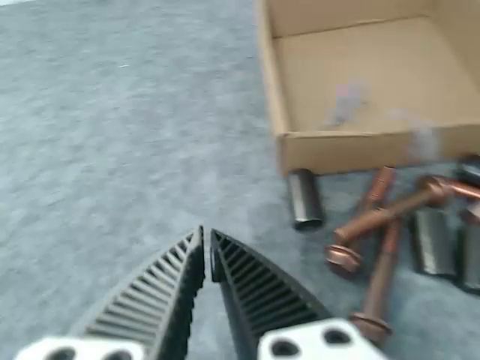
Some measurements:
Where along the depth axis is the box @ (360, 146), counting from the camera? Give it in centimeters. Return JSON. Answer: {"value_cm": 19}
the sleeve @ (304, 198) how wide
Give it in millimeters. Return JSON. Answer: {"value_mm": 17}
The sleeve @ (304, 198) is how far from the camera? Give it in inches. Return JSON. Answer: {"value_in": 7}
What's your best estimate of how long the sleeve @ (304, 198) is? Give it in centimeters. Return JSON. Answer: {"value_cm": 3}
